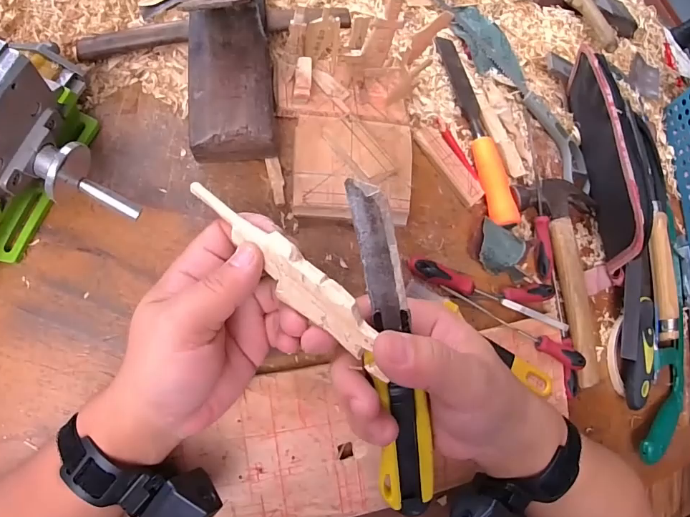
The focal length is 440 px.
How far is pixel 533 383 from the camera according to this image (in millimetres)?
330

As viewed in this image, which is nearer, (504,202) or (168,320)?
(168,320)

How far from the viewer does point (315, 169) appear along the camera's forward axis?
323 millimetres

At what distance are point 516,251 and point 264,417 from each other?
0.764ft

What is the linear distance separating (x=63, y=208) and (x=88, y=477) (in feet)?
0.658

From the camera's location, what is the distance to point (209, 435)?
0.871 feet

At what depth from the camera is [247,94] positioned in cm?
28.9

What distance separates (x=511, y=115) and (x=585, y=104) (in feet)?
0.259

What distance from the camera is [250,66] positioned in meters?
0.290

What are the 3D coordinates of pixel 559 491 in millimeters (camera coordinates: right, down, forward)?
(148, 151, 238)

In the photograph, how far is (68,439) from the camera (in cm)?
19.8

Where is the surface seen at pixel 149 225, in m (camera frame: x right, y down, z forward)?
(-0.140, -0.024, 0.296)

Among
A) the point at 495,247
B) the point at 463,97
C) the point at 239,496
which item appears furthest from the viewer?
the point at 463,97

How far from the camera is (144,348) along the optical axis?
191 millimetres

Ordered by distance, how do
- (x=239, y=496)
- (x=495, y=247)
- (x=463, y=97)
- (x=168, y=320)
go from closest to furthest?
1. (x=168, y=320)
2. (x=239, y=496)
3. (x=495, y=247)
4. (x=463, y=97)

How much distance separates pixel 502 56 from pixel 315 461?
1.341 feet

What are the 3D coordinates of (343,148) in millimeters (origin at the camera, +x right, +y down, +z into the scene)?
(0, -81, 319)

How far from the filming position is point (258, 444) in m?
0.273

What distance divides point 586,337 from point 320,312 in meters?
0.272

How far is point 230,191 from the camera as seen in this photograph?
12.49 inches

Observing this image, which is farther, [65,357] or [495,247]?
[495,247]

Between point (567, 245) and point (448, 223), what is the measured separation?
115mm

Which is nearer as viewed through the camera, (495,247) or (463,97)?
(495,247)
